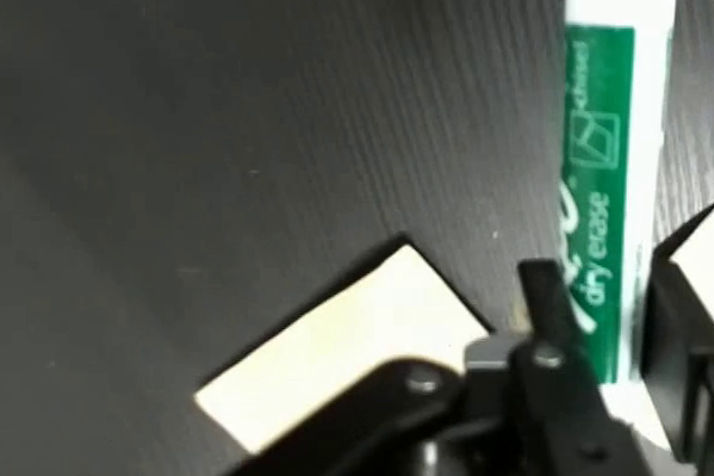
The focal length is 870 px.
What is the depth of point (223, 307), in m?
0.308
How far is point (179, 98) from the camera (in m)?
0.275
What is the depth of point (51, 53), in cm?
27.1
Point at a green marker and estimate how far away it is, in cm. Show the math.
Location: (614, 148)
Edge pixels: (563, 141), (662, 149)
Size in the image = sqrt((662 - 563)**2 + (149 - 141)**2) = 99 px
Actual size ~ 1.6 cm
Depth = focal length * actual size / size in the image = 870 * 1.6 / 99 = 14.1 cm
